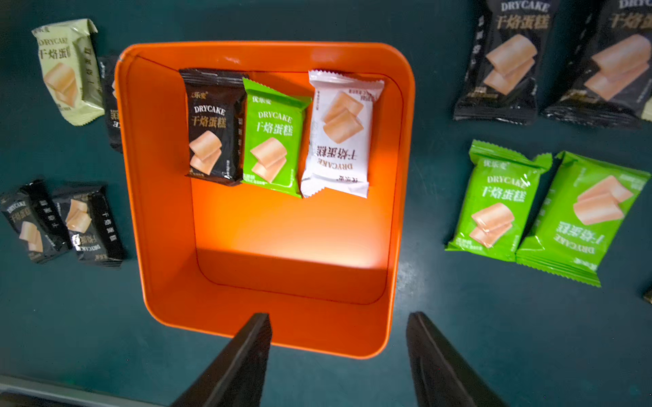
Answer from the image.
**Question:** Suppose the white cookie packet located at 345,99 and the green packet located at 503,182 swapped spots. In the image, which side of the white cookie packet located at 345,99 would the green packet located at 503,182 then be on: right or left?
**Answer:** Left.

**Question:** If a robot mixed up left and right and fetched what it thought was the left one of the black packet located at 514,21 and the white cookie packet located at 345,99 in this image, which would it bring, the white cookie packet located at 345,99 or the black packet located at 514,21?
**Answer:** The black packet.

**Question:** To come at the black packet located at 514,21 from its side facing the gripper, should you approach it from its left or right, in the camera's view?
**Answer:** Left.

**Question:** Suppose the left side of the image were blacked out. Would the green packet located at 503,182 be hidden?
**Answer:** No.

